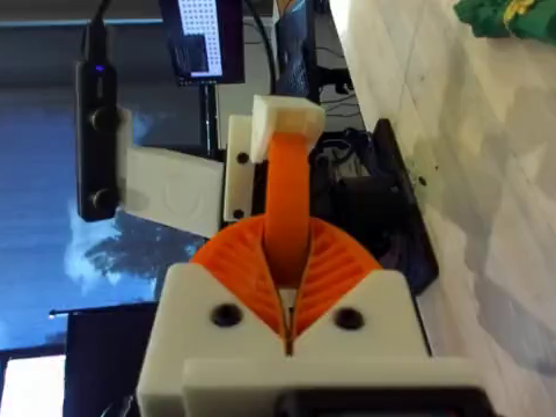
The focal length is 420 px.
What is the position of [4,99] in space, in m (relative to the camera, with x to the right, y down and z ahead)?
(-1.643, -0.658, 2.528)

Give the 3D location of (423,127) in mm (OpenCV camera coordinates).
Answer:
(142, -79, 413)

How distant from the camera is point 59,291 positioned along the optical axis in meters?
2.24

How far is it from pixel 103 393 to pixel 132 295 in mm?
667

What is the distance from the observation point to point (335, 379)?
0.11 meters

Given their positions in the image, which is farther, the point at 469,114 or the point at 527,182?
the point at 469,114

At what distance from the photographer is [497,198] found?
307mm

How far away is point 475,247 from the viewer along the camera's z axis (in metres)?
0.34

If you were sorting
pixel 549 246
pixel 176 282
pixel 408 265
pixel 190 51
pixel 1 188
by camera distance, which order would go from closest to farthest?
pixel 176 282, pixel 549 246, pixel 408 265, pixel 190 51, pixel 1 188

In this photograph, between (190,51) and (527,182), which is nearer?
(527,182)

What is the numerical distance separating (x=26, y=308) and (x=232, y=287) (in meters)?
2.46

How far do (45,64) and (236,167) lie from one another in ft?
9.43

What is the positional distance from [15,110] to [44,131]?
22.4 centimetres

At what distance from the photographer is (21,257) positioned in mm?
2268

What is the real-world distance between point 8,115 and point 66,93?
349 millimetres

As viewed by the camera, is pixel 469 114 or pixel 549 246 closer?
pixel 549 246

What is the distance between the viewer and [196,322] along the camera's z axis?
0.462 feet

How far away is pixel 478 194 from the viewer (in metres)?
0.33

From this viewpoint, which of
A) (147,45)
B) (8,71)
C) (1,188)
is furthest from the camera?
(147,45)

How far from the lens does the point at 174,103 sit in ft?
9.43

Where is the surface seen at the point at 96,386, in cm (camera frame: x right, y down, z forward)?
(-72.0, 70.7, 169.1)

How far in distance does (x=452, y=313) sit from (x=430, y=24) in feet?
0.86

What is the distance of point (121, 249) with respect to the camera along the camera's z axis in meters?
2.35
